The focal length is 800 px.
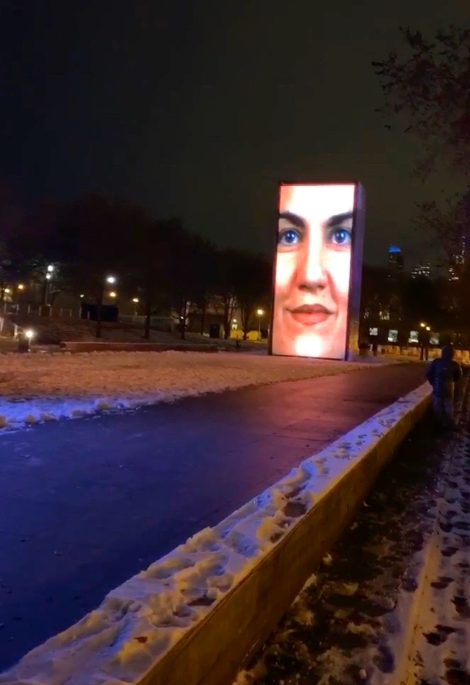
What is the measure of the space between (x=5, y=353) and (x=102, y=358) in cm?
341

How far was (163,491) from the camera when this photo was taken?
7.61m

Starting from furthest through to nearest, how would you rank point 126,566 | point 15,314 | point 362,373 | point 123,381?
point 15,314 > point 362,373 > point 123,381 > point 126,566

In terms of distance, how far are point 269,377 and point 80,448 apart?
51.8 feet

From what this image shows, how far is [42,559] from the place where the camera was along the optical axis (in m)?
5.41

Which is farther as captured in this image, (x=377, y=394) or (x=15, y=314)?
(x=15, y=314)

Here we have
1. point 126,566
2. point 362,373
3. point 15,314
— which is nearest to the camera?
point 126,566

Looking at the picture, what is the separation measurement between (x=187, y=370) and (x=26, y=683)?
2226 centimetres

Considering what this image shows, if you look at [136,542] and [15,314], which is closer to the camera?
[136,542]

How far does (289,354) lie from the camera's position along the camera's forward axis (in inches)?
1887

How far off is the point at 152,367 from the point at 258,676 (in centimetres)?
2124

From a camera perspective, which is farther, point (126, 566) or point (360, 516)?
point (360, 516)

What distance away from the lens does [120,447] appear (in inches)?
386

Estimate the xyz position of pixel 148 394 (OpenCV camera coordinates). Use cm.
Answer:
(-176, 107, 1633)

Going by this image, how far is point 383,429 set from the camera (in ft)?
37.6

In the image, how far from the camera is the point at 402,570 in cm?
688

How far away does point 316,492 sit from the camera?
6.67m

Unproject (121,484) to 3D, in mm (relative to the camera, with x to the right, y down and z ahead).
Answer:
(-1107, 1387, 7797)

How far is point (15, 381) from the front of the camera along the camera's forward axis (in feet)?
57.8

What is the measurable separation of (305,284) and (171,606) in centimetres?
4424

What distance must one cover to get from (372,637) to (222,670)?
1.54 metres

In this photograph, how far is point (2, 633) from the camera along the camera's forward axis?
13.6 feet

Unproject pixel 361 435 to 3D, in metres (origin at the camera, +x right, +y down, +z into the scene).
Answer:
(1.71, 1.25, 10.75)
